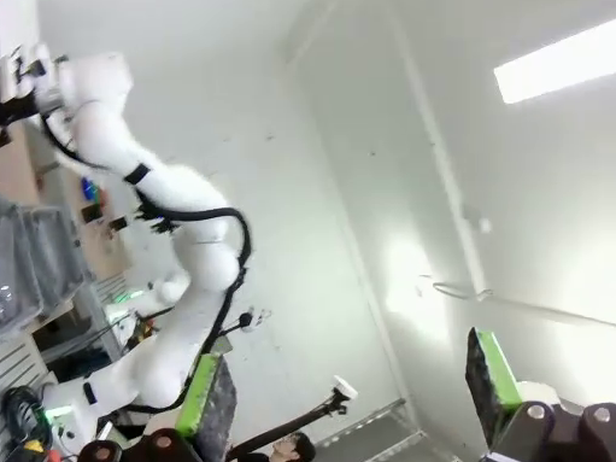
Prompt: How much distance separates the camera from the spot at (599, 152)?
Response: 1.376m

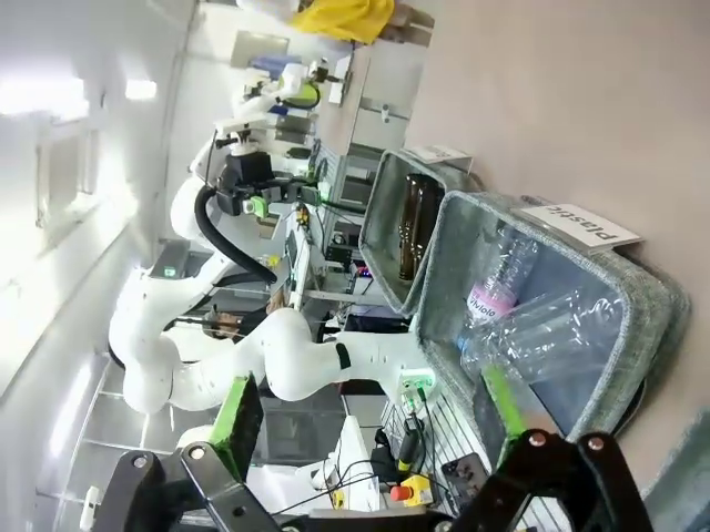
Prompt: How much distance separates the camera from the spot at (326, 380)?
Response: 0.854m

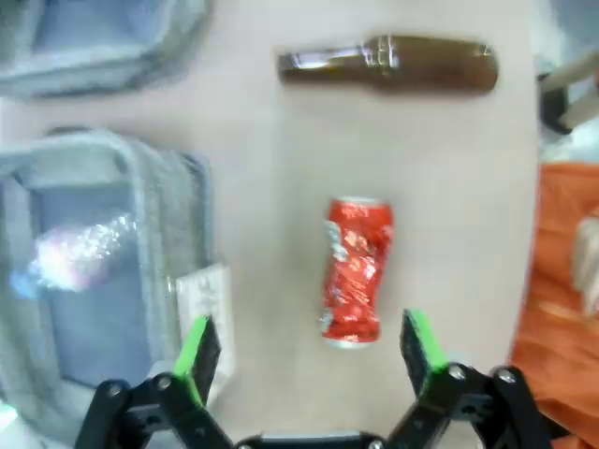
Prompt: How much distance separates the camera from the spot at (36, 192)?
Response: 0.270m

